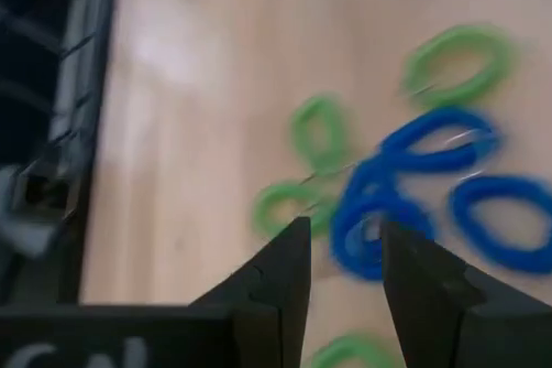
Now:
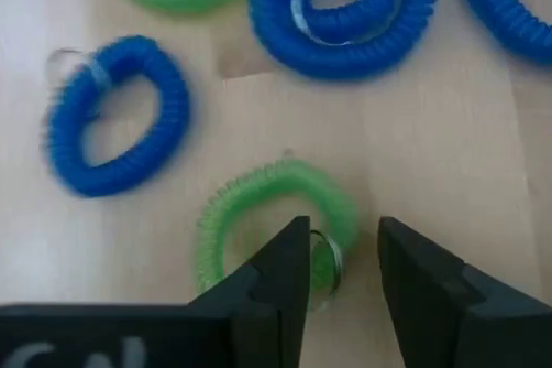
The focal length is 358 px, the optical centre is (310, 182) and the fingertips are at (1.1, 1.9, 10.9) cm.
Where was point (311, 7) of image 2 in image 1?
[364, 237]
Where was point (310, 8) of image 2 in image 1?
[363, 239]
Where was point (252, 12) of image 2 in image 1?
[331, 243]
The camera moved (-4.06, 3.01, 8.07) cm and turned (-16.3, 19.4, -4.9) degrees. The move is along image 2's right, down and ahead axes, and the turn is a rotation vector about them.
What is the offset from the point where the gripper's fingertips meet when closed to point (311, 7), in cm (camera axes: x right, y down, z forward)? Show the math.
Same point in image 1: (364, 237)
Lens distortion: small
Corrected for the turn = (364, 237) rotated by (16.3, -19.4, 4.9) degrees = (240, 133)
Parallax in y = 133 - 7 = 126 px
Pixels from centre = 133 - 182 = -49 px
Depth = (focal length * move down - pixels from centre * move ahead) / parallax = (358 * 3.01 - (-49) * 8.07) / 126 = (1077.58 - (-395.43)) / 126 = 1473.01 / 126 = 11.7 cm
Right of the camera = (x - centre x) * depth / focal length = (311 - 310) * 11.7 / 358 = 0.0 cm
Down from the camera = (y - centre y) * depth / focal length = (7 - 182) * 11.7 / 358 = -5.7 cm
From the fingertips = (right, down, depth) - fingertips = (0.0, -5.7, 11.7) - (1.1, 1.9, 10.9) = (-1.1, -7.6, 0.8) cm
Between the fingers? no
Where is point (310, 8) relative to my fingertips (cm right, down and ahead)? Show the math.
Same point in image 1: (363, 239)
Lens distortion: small
Corrected for the turn = (363, 239) rotated by (16.3, -19.4, 4.9) degrees = (239, 135)
Parallax in y = 135 - 8 = 127 px
Pixels from centre = 135 - 182 = -47 px
Depth = (focal length * move down - pixels from centre * move ahead) / parallax = (358 * 3.01 - (-47) * 8.07) / 127 = (1077.58 - (-379.29)) / 127 = 1456.87 / 127 = 11.5 cm
Right of the camera = (x - centre x) * depth / focal length = (310 - 310) * 11.5 / 358 = 0.0 cm
Down from the camera = (y - centre y) * depth / focal length = (8 - 182) * 11.5 / 358 = -5.6 cm
From the fingertips = (right, down, depth) - fingertips = (0.0, -5.6, 11.5) - (1.1, 1.9, 10.9) = (-1.1, -7.5, 0.6) cm
Between the fingers? no
